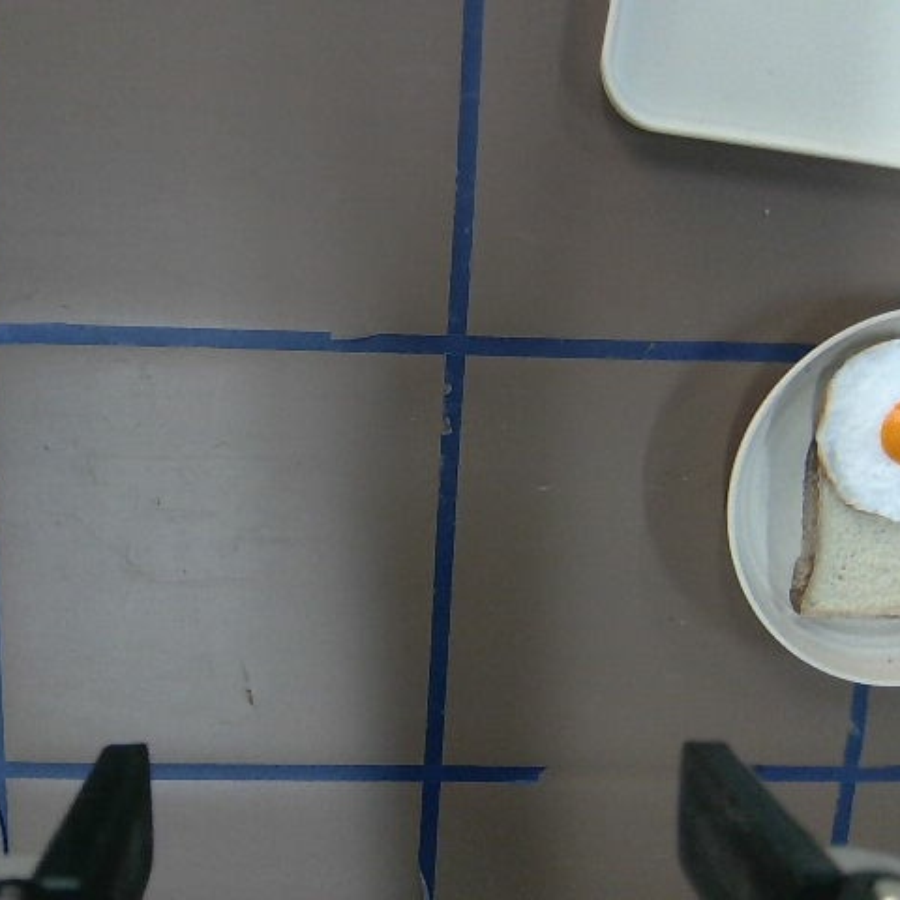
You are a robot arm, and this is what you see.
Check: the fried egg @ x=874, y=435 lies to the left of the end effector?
no
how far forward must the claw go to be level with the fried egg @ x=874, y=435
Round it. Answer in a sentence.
To be level with the fried egg @ x=874, y=435, the gripper must still advance 0.28 m.
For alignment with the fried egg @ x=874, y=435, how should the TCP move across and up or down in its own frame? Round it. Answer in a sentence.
Aligning the claw with the fried egg @ x=874, y=435 in the tool frame takes 0.25 m to the right and 0.04 m up.
